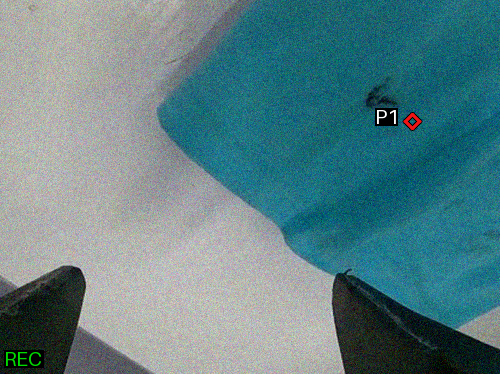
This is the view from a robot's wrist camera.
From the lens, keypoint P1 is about six inches away.
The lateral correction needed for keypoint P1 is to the right.
